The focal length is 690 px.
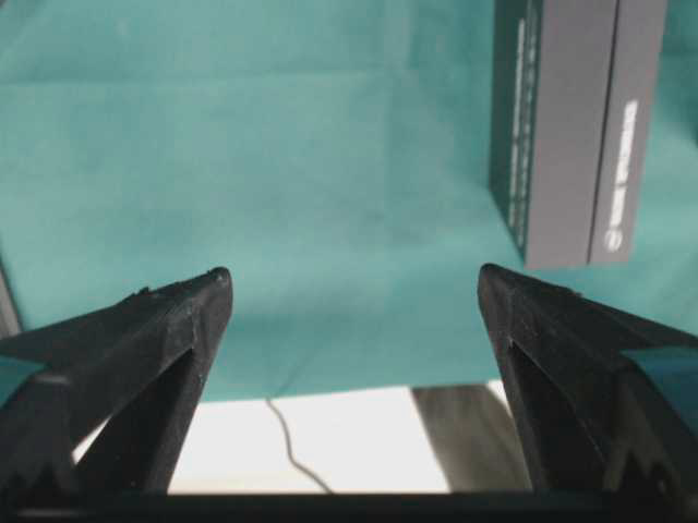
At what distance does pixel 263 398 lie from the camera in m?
0.499

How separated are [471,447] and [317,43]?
33.0 centimetres

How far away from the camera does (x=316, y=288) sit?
453 mm

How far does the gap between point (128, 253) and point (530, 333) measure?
34.8 centimetres

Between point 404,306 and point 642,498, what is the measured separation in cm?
38.1

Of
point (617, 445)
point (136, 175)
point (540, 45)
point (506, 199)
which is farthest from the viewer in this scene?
point (136, 175)

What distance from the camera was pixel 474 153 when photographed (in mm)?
410

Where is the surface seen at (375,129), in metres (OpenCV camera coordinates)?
(0.022, -0.073, 0.398)

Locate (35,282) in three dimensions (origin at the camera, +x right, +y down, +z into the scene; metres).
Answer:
(-0.191, 0.017, 0.437)

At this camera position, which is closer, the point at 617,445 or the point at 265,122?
the point at 617,445

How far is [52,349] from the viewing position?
104 mm

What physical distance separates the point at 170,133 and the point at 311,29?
0.098 meters

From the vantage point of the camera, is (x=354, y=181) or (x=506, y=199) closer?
(x=506, y=199)

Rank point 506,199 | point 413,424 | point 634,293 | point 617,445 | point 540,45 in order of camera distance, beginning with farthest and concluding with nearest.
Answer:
point 413,424
point 634,293
point 506,199
point 540,45
point 617,445

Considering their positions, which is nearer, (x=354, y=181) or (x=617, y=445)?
(x=617, y=445)

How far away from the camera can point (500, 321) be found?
0.135 meters

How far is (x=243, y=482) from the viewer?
1.784ft

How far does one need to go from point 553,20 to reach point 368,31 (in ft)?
0.369

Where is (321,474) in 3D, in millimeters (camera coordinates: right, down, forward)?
(-13, 171, 544)

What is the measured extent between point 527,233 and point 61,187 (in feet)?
0.867

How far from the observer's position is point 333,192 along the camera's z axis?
1.369ft

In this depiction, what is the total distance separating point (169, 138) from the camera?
39.4 cm

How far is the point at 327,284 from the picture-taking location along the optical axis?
45.2 cm
